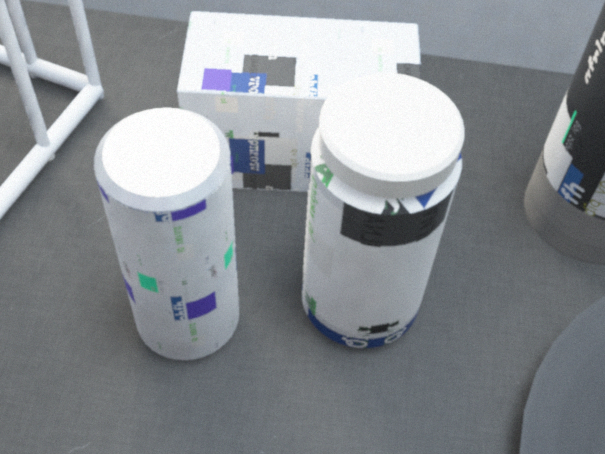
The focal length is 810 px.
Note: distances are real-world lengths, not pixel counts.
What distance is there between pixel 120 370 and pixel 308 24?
0.688 ft

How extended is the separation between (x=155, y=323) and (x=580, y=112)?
229 millimetres

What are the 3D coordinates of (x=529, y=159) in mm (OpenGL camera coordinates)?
(141, 42, -501)

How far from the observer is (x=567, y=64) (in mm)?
754

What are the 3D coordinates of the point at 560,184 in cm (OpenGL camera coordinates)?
(13.7, 2.3, -43.0)

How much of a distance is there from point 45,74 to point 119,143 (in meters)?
0.223

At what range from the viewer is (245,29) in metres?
0.443

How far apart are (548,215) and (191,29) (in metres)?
0.222

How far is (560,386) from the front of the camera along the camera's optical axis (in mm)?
393

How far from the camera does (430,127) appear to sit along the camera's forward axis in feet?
1.056

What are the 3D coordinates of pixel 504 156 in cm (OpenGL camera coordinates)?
(12.5, 4.4, -50.2)

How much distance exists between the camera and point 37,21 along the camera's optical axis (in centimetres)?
55.7

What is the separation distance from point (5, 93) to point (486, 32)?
1.407 feet

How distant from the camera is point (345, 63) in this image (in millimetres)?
431

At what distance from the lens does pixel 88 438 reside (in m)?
0.389

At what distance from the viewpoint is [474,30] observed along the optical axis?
0.739m

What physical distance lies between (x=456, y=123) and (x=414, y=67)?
0.380ft

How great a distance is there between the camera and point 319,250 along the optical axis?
367mm
